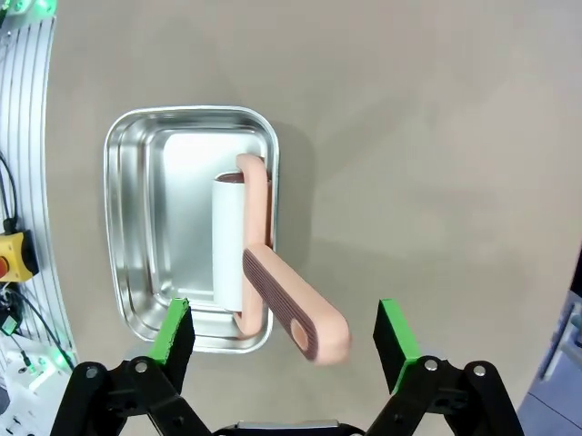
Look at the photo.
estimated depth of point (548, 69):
229 mm
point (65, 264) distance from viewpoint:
291 mm
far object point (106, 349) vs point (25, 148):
Point (25, 148)
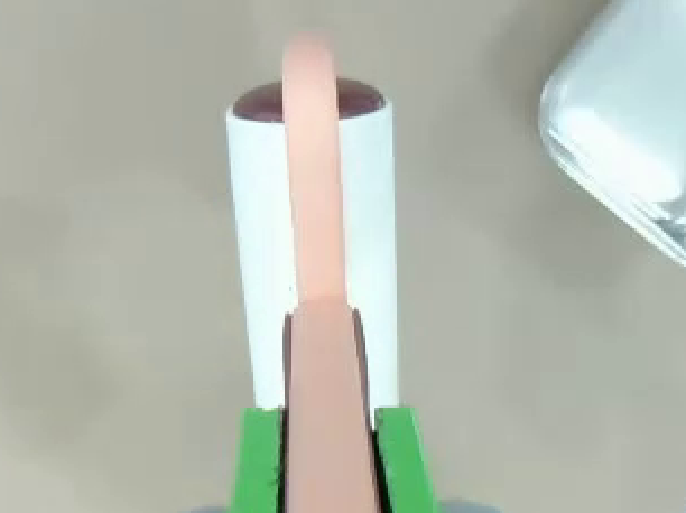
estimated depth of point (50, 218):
404 mm
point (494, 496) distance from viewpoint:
441 mm
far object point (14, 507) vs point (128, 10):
Point (14, 507)
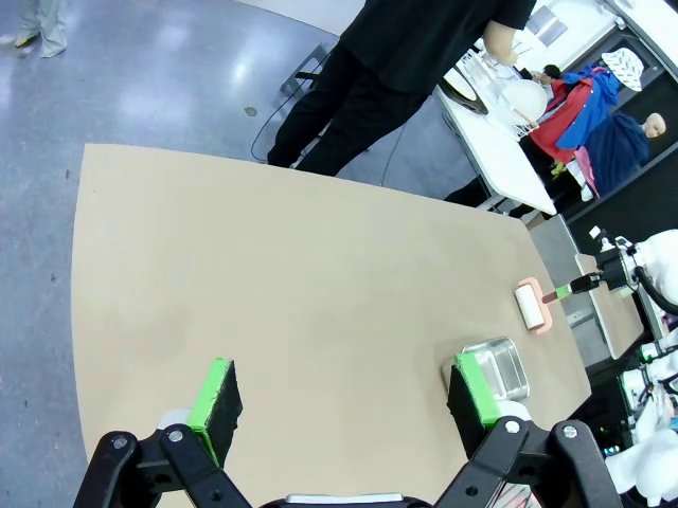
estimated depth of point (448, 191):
2739 mm
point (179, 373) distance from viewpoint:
374 mm
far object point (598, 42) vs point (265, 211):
Point (598, 42)
